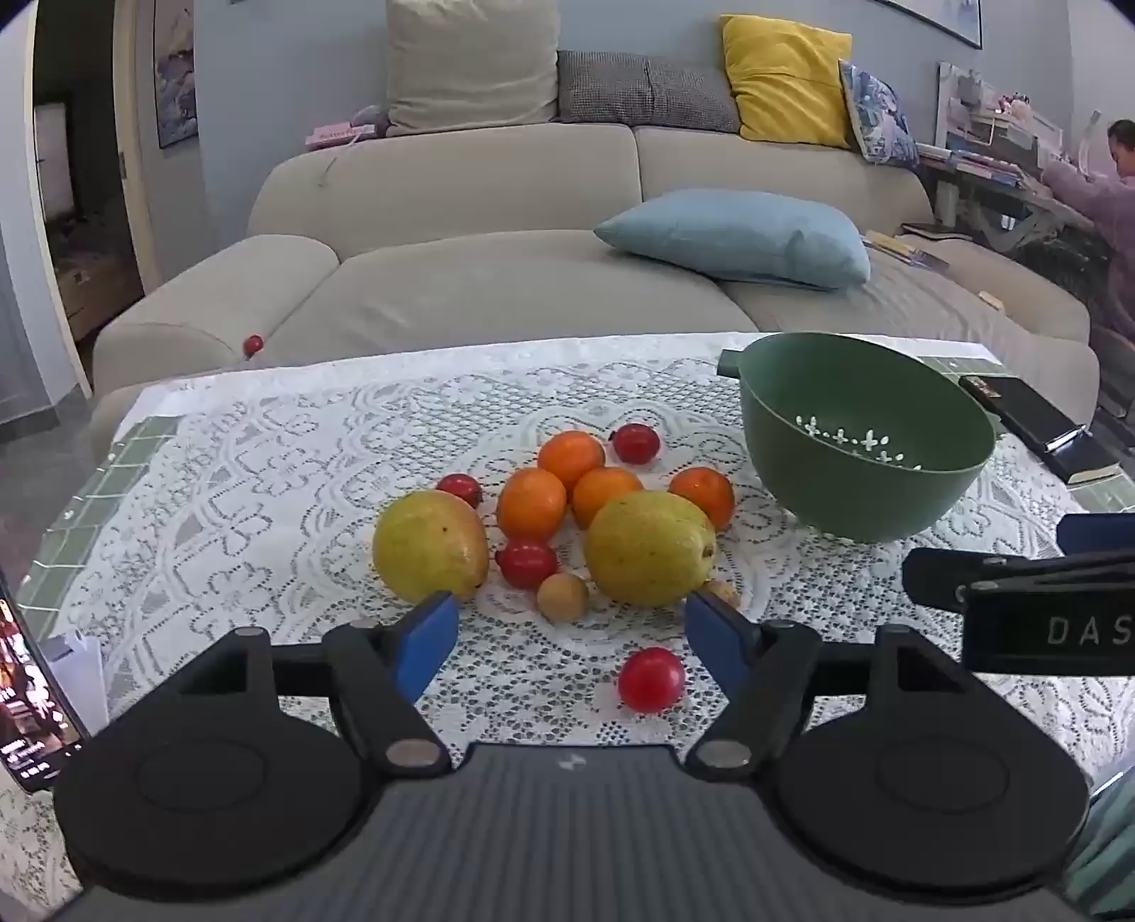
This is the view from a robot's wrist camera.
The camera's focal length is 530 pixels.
How broad is the red tomato at (526, 562)? Answer in a sentence. Side to side, the width of the red tomato at (526, 562) is about 29 millimetres.
Quick one: depth of the red tomato at (526, 562)? Answer in a sentence. Relative to the camera, the red tomato at (526, 562) sits at a depth of 285 millimetres.
Work out how far the blue cushion at (711, 232) is from the red fruit at (652, 680). Answer in a sentence. A string stretched from the blue cushion at (711, 232) to the red fruit at (652, 680) would measure 738 millimetres.
